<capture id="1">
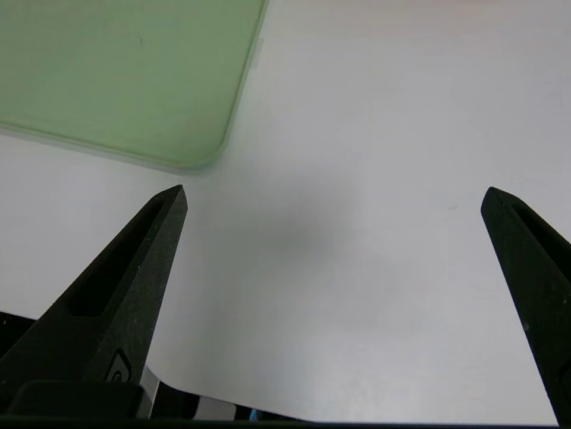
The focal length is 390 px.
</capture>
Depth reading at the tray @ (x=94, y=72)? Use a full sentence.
In camera coordinates, the tray @ (x=94, y=72) has a depth of 0.346 m.

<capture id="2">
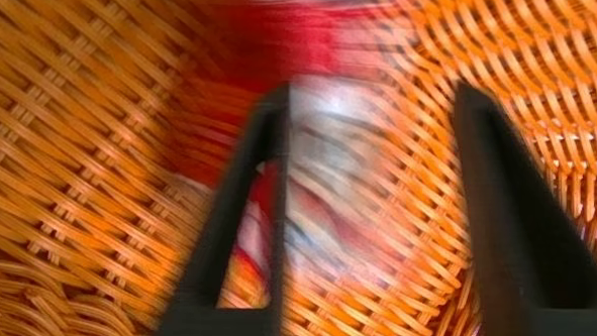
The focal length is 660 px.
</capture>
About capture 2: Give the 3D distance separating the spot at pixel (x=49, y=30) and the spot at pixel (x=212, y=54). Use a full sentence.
The real-world distance between the spot at pixel (x=49, y=30) and the spot at pixel (x=212, y=54) is approximately 0.042 m.

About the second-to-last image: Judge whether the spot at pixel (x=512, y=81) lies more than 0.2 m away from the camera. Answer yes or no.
yes

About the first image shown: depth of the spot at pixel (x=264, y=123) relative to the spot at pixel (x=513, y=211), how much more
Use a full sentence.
From the camera, the spot at pixel (x=264, y=123) is more distant than the spot at pixel (x=513, y=211) by 0.236 m.

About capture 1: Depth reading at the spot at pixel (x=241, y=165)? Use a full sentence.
The estimated depth of the spot at pixel (x=241, y=165) from the camera is 0.329 m.

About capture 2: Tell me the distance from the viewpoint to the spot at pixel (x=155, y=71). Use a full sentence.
The distance between the lens and the spot at pixel (x=155, y=71) is 0.182 m.

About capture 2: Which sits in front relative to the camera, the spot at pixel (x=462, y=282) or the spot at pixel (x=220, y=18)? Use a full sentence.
Of the spot at pixel (x=462, y=282) and the spot at pixel (x=220, y=18), the shallower in depth is the spot at pixel (x=220, y=18).

